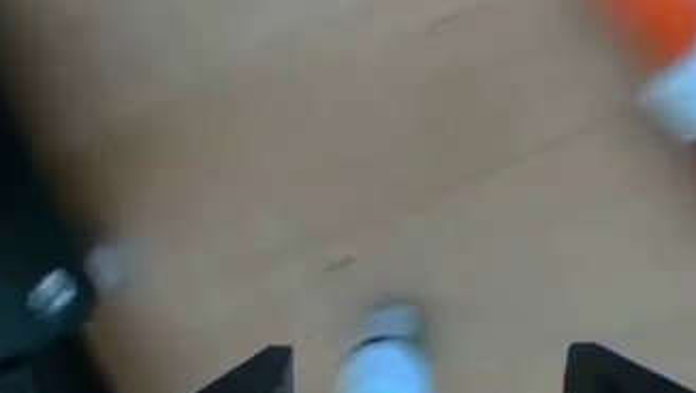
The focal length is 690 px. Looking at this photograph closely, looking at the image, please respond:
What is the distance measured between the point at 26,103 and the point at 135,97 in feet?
0.09

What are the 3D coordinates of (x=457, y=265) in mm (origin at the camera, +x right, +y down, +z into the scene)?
(27, 17, 171)

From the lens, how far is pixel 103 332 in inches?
7.21

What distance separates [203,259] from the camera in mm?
177

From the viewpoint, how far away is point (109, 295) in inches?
7.13

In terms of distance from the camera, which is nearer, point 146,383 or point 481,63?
point 481,63

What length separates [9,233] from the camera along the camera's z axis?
0.521 feet

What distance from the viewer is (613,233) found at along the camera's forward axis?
0.546 ft

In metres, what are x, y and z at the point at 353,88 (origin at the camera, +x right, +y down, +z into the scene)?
(0.001, -0.025, 0.167)

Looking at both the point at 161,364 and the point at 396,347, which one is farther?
the point at 161,364

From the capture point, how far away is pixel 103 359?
0.603 ft

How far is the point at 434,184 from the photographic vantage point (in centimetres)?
16.9

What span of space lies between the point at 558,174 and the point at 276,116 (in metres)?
0.07

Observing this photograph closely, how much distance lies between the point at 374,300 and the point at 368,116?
4.6 centimetres

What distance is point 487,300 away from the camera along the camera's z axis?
0.563ft

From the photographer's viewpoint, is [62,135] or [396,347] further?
[62,135]

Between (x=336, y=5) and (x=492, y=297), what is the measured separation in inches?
3.15
